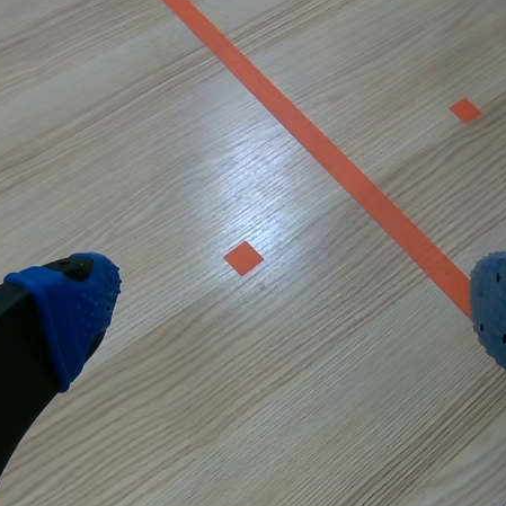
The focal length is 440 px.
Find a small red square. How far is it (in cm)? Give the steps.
Location: (245, 257)
Opposite edges: (233, 267), (254, 250)
Apparent size = sqrt((254 - 233)**2 + (267 - 250)**2) = 27 px
Actual size ~ 1.9 cm
Distance from the camera = focal length * actual size / apparent size = 440 * 1.9 / 27 = 31.0 cm
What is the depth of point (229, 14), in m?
0.410
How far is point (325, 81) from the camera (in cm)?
37.2
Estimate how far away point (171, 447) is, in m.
0.261
